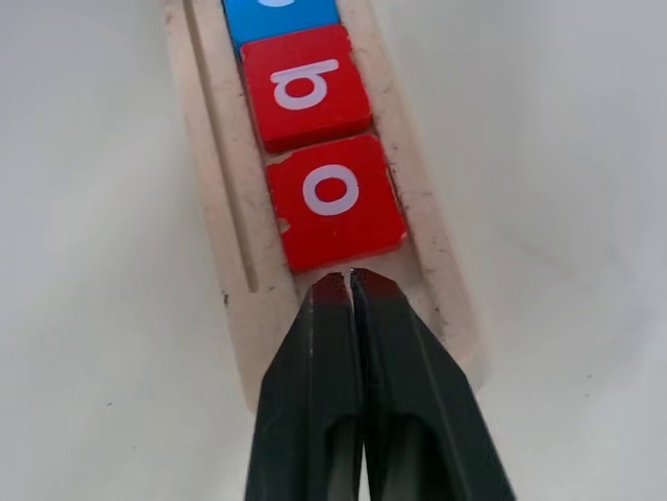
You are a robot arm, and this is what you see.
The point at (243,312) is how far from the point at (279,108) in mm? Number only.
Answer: 56
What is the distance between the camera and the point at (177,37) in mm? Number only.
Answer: 123
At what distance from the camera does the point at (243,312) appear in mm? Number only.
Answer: 104
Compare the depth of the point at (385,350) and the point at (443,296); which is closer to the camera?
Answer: point at (385,350)
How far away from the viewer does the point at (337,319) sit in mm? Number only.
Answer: 71
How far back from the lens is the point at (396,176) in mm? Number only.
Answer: 110
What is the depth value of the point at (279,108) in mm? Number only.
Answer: 113
